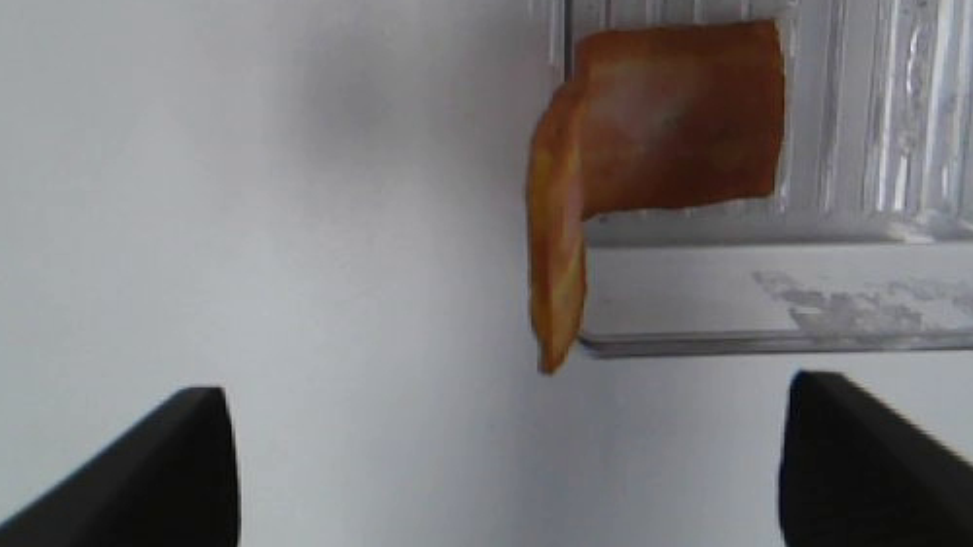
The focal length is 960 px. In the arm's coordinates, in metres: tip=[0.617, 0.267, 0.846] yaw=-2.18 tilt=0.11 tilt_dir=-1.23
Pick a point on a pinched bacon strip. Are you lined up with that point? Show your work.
Pinched bacon strip: pixel (668, 115)
Going straight down, the gripper lands at: (463, 194)
Error right in the picture ≈ 0.048 m
Error up in the picture ≈ 0.021 m
Picture right, in the arm's axes = (cos(yaw), sin(yaw)) = (cos(-2.18), sin(-2.18)) = (-0.572, -0.820)
Picture up, in the arm's axes = (-sin(yaw), cos(yaw)) = (0.820, -0.572)
Move = error right · picture right + error up · picture up = 0.048 · (-0.572, -0.820) + 0.021 · (0.820, -0.572) = (-0.010, -0.051) m
Goal = tip + move = (0.617, 0.267) + (-0.010, -0.051) = (0.607, 0.216) m
Length of the move = √((-0.010)² + (-0.051)²) = 0.052 m
Lined up (within 0.02 m)? 0.052 ≥ 0.02, so no
